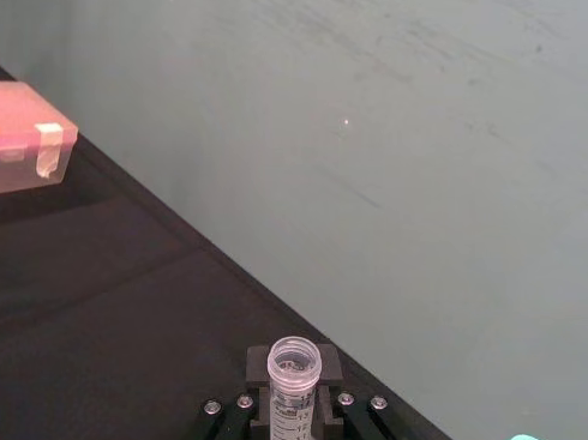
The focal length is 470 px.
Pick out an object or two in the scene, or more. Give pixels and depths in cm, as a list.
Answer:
- test tube (295, 365): 15.2 cm

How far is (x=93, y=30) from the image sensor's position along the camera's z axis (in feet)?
2.844

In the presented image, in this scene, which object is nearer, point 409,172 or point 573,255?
point 573,255

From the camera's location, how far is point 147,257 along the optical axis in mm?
377

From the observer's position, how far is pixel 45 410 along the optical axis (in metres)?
0.255

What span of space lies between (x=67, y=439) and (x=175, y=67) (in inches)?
26.69

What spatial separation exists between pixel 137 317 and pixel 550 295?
0.527 metres

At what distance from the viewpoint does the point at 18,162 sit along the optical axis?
34.3cm

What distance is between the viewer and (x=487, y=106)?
59.6cm

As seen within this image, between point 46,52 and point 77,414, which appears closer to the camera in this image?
point 77,414

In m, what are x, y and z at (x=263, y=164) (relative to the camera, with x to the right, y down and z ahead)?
(-0.051, -0.092, 0.776)

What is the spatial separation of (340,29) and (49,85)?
2.163 ft

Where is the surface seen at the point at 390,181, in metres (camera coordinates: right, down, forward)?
(0.138, -0.056, 0.684)

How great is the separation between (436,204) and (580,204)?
0.168 meters

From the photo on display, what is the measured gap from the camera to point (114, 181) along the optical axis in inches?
16.82

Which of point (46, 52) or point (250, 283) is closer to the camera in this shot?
point (250, 283)

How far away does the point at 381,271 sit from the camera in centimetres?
72.9

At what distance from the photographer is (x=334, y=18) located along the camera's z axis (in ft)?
2.164
